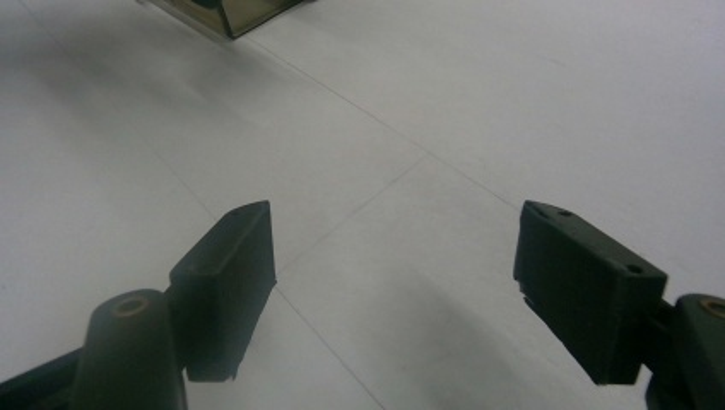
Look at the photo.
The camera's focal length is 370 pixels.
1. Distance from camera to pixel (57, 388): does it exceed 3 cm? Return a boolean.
true
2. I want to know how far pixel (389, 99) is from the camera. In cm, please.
20.1 cm from the camera.
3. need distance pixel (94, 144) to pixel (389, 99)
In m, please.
My estimate is 0.153 m.
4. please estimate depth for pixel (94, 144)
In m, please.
Somewhere near 0.187 m.
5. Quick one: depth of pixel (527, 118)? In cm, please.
19.0 cm, roughly.
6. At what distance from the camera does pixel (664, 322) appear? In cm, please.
I'd estimate 6.6 cm.
